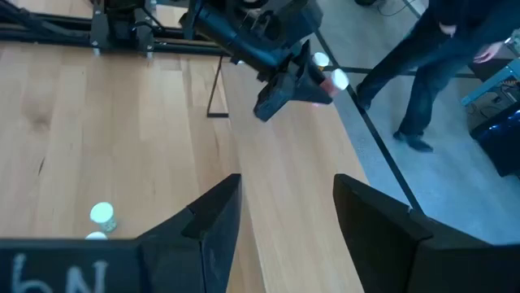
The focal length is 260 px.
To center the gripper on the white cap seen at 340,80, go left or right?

Confirmed: right.

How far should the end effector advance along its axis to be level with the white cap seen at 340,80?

26.2 centimeters forward.

